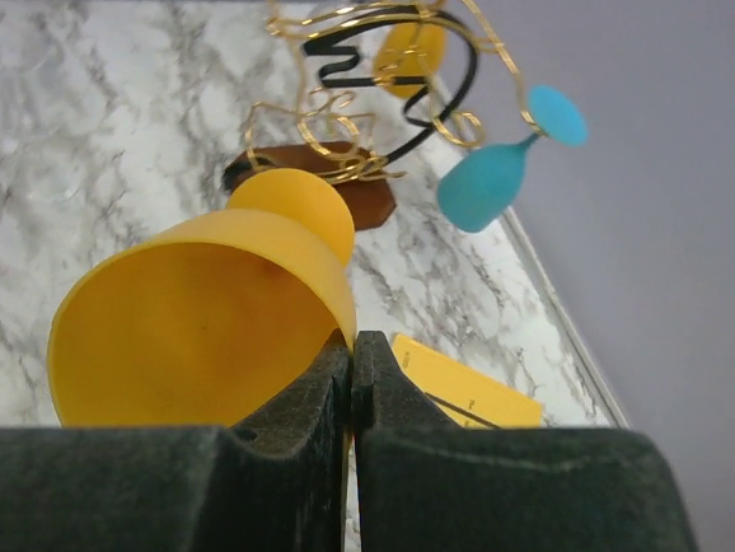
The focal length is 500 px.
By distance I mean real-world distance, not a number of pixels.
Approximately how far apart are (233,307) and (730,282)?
57.8 cm

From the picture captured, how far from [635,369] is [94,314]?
701 mm

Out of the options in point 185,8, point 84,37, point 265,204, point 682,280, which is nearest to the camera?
point 265,204

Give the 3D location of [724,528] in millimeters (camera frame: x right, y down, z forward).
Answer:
(451, 319, 613)

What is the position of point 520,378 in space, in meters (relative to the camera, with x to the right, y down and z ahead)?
(0.204, 0.136, 0.660)

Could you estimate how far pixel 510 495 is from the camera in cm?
3.2

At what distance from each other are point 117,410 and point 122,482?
5.21 inches

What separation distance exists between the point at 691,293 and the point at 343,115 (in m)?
0.52

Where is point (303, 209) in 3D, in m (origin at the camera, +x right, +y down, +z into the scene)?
(-0.034, -0.035, 0.266)

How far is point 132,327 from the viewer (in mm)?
157

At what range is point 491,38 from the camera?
0.52 meters

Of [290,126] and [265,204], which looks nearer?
[265,204]

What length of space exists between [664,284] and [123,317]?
637mm

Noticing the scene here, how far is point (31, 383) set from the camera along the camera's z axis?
465mm

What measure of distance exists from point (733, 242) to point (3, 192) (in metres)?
0.78

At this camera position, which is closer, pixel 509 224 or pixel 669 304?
pixel 669 304

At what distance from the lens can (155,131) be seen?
0.62 m

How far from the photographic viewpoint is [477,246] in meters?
0.73

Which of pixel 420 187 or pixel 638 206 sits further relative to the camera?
pixel 420 187

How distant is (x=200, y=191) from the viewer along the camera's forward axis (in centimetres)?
60.8

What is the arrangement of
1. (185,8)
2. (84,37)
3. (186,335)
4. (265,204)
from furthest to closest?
(185,8) → (84,37) → (265,204) → (186,335)

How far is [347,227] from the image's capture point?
0.28 m

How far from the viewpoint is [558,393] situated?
0.67 metres
